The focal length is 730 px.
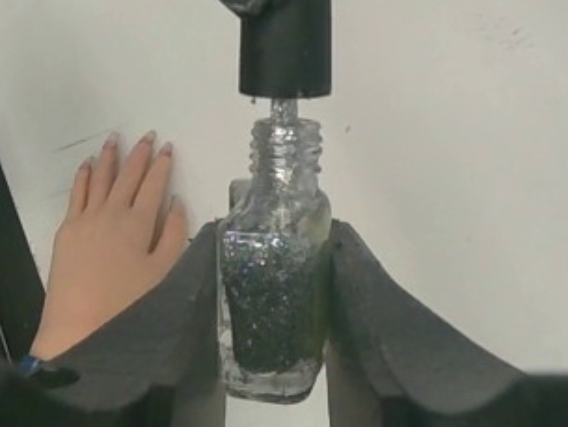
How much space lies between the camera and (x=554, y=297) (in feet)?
1.79

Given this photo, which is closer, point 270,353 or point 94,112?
point 270,353

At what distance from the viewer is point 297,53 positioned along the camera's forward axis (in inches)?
4.76

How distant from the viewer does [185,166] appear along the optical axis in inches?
23.32

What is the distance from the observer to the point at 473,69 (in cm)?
65.5

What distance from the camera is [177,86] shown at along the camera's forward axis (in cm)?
63.3

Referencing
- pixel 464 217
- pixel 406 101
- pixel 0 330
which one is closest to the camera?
pixel 0 330

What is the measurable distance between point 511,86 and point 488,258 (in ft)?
0.58

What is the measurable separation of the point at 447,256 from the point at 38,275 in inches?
12.12

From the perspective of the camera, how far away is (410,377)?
2.97 inches

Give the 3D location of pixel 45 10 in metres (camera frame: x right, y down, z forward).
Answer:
(-0.226, -0.192, 0.673)

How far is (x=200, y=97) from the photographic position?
0.63 meters

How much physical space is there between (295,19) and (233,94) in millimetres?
520

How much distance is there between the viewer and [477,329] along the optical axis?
534 mm

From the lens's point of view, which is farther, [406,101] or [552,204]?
[406,101]

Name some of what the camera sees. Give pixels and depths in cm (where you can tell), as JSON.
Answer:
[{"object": "nails", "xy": [149, 135], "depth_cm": 59.6}, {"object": "black cap", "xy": [287, 47], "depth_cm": 12.0}, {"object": "small glass bottle", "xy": [278, 293]}]

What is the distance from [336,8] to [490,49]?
0.495ft

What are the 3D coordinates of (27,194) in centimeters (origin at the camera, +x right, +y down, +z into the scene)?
(-20.3, -1.5, 57.3)
